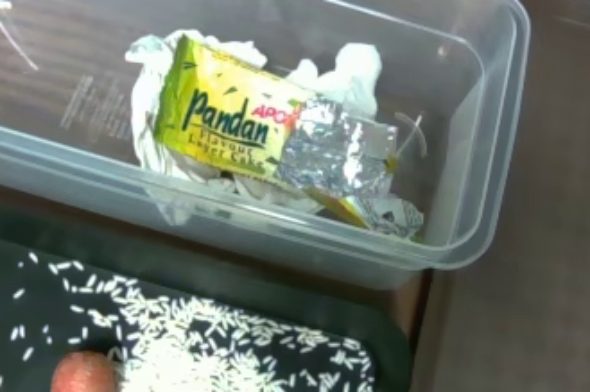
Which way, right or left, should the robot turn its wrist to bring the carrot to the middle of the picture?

left

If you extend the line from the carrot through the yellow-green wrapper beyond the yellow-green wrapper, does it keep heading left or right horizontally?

right

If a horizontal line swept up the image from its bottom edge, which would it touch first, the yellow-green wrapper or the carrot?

the carrot

